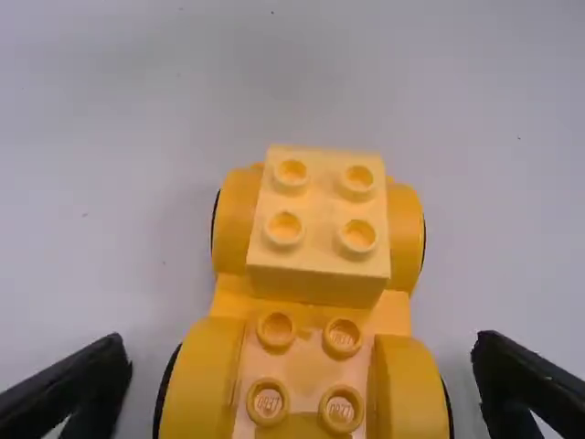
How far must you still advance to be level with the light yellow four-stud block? 0.9 cm.
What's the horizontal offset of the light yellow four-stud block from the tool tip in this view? 0.4 cm to the right.
